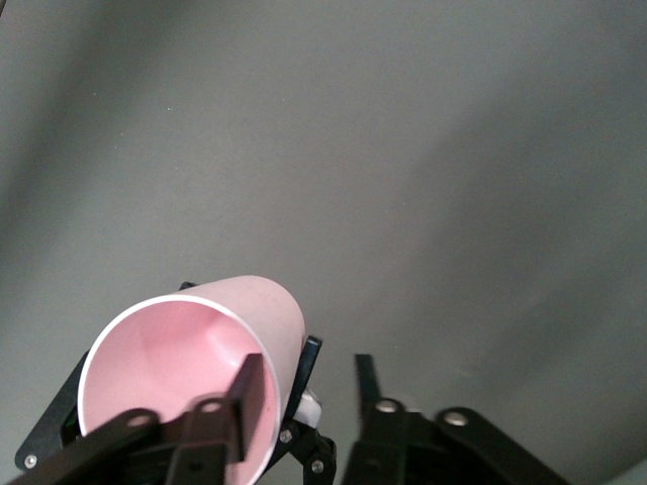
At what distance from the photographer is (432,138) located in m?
0.526

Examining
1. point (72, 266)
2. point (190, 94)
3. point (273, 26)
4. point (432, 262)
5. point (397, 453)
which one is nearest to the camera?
point (397, 453)

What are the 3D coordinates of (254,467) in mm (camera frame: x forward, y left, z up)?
(156, 29, -90)

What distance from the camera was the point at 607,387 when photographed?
62.5 centimetres

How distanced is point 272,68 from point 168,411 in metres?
0.451

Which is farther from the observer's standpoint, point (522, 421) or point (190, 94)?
point (522, 421)

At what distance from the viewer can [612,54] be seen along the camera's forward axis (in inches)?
18.78

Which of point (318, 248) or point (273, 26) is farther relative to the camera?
point (318, 248)

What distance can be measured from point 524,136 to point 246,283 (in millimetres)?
464

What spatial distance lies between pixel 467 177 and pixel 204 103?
37.5 centimetres

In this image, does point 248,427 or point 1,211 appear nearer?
point 248,427

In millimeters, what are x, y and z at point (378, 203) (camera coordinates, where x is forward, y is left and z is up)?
(560, -75, 58)

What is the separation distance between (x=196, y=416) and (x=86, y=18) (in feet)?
1.954

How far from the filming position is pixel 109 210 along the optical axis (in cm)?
59.6

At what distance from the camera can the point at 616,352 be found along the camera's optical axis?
60.4 cm

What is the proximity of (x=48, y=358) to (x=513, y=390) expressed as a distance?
2.667 feet

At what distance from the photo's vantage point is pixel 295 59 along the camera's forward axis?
0.508 metres

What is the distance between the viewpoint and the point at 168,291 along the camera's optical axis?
0.632m

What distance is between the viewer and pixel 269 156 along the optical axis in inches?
21.69

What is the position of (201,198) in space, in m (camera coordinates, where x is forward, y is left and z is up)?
(0.578, 0.184, 0.067)

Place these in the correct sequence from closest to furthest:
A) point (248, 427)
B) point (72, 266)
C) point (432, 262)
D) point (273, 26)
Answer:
1. point (248, 427)
2. point (273, 26)
3. point (432, 262)
4. point (72, 266)

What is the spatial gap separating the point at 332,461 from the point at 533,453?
0.622 metres

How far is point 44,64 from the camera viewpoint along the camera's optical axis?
0.533m
